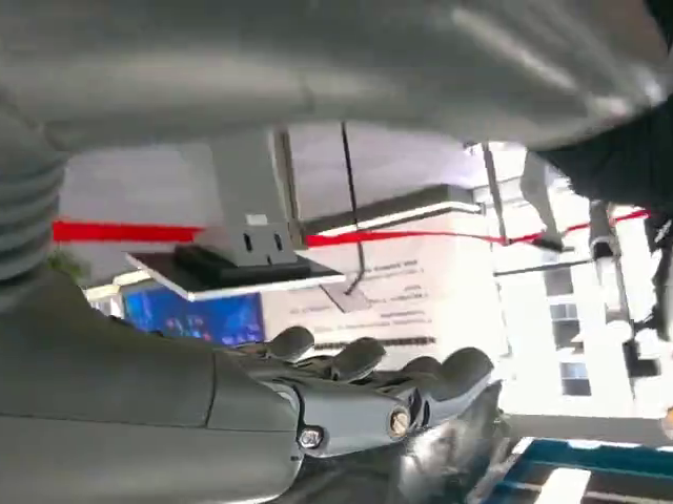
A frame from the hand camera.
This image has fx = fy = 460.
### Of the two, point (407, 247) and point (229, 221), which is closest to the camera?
point (229, 221)

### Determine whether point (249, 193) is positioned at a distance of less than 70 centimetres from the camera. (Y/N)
N

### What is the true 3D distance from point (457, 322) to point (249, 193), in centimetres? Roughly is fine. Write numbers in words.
four hundred forty-seven centimetres

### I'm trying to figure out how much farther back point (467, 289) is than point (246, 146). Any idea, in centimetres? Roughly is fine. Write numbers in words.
four hundred three centimetres

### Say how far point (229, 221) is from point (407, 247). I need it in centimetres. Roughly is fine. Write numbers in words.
four hundred forty-two centimetres

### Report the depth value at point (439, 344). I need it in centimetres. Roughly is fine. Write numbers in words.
five hundred forty-one centimetres

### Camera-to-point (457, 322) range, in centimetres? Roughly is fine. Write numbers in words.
five hundred twenty-six centimetres

